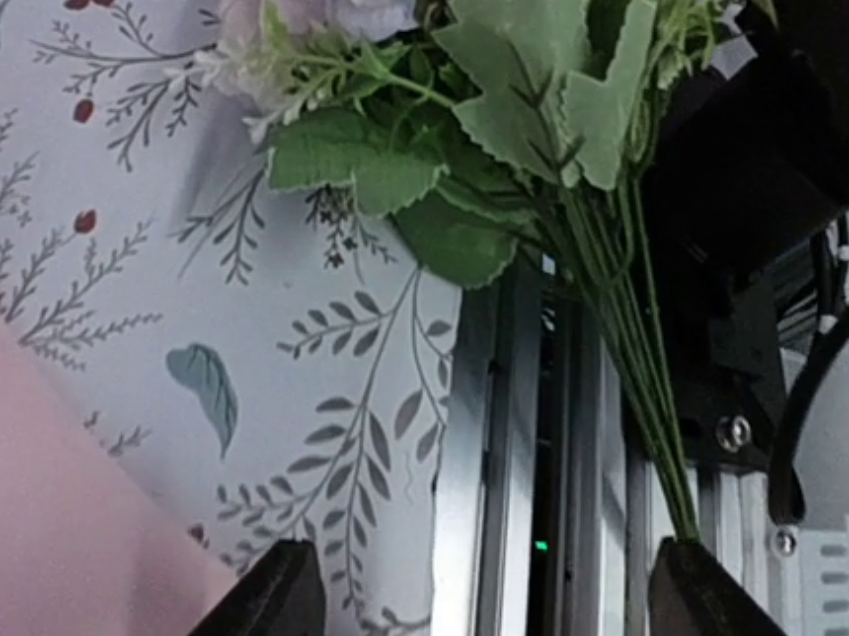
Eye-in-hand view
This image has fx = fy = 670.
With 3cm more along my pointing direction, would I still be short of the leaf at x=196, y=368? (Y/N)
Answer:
Y
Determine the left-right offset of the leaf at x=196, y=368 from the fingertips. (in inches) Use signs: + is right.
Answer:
-2.8
